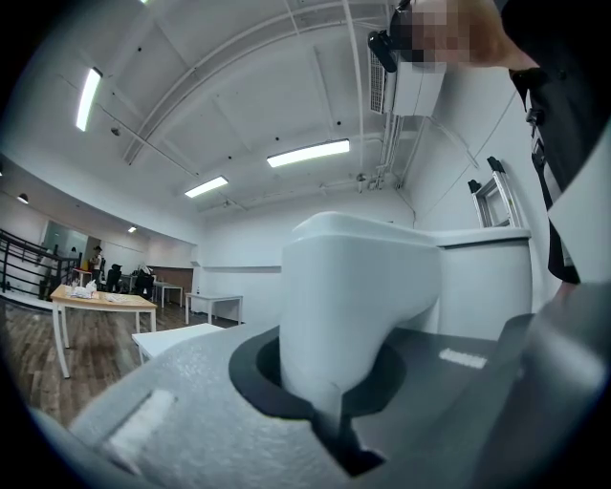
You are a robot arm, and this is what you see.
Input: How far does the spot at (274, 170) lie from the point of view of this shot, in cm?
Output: 263.9 centimetres
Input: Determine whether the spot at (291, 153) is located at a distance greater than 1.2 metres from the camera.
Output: Yes
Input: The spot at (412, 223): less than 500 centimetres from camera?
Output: Yes
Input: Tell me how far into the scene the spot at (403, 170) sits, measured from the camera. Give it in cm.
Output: 223.2 centimetres
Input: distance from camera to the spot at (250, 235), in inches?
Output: 131.6 inches
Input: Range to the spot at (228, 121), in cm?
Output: 161.0 centimetres
